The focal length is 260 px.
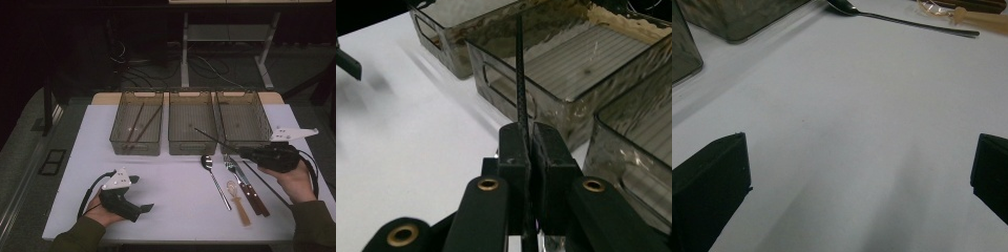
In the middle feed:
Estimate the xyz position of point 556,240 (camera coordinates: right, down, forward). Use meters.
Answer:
(0.040, 0.088, 0.198)

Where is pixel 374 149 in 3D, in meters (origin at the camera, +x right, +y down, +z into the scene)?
(-0.146, 0.026, 0.286)

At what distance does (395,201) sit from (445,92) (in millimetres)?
156

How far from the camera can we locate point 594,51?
0.372 meters

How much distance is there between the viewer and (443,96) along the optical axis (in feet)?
1.104

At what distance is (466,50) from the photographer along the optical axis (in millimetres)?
329

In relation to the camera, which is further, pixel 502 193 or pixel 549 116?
pixel 549 116

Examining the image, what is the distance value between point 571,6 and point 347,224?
377 millimetres

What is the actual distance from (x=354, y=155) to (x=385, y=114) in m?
0.066

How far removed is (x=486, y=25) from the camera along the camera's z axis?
29.5 cm

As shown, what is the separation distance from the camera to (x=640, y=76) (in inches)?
9.93

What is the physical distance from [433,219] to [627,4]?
39.0cm

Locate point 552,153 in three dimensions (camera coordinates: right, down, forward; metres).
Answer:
(0.015, 0.008, 0.079)

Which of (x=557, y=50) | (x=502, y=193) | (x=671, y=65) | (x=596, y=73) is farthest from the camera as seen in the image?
(x=557, y=50)

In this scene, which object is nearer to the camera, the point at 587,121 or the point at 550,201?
the point at 550,201

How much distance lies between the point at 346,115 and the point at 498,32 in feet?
0.738

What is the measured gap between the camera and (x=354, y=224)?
0.227 m

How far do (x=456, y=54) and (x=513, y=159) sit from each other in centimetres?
27.8

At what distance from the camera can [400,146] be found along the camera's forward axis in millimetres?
285

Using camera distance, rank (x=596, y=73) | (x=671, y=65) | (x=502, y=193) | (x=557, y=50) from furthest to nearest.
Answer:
(x=557, y=50) → (x=596, y=73) → (x=671, y=65) → (x=502, y=193)

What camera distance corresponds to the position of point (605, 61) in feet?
1.158

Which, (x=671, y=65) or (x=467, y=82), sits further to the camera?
(x=467, y=82)

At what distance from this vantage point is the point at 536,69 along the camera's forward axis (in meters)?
0.357
